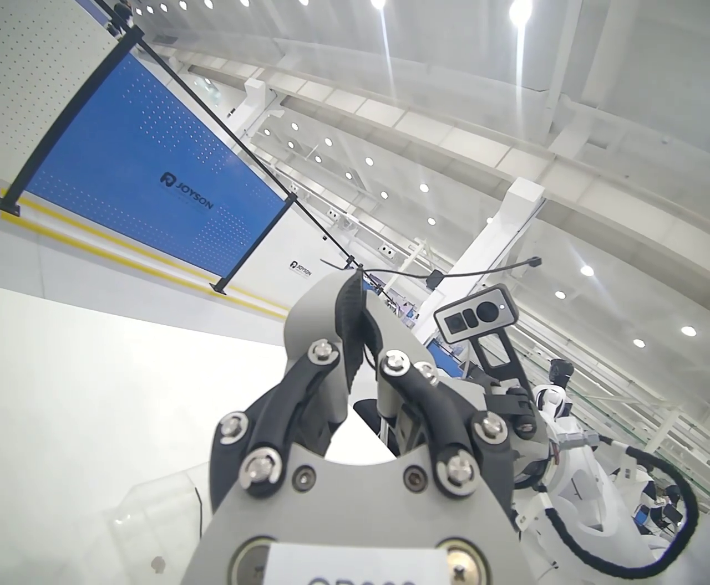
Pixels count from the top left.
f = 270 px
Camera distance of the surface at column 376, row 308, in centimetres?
Depth: 11.9 centimetres.
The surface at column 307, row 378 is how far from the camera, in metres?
About 0.083 metres.
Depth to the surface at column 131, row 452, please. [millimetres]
Roughly 251 millimetres.
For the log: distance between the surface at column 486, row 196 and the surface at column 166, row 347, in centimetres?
~526.8 centimetres
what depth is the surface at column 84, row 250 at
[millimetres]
The camera is 1547 millimetres from the surface at column 84, row 250.
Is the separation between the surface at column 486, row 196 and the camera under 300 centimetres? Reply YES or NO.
NO
